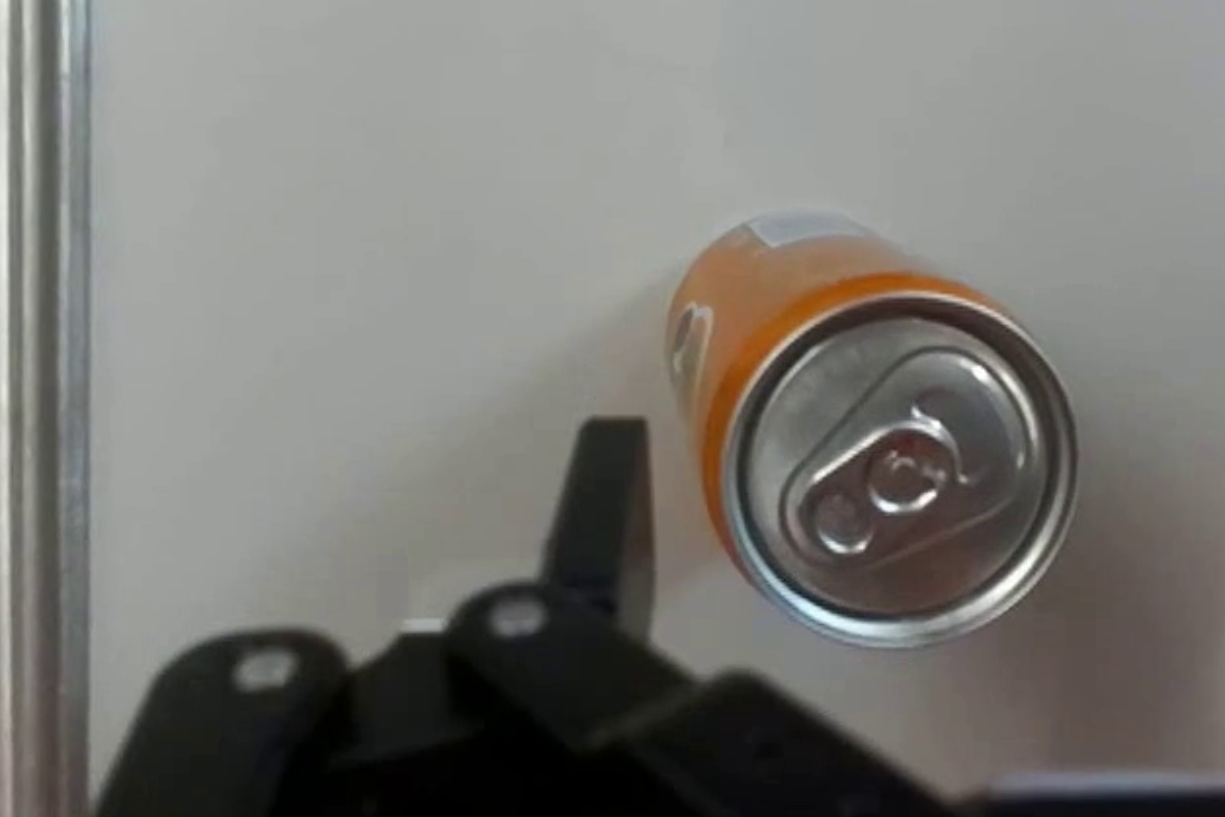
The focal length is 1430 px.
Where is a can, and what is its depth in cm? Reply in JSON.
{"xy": [870, 395], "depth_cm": 20.0}
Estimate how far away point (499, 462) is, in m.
0.302
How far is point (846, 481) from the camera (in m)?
0.201
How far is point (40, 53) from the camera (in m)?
0.272
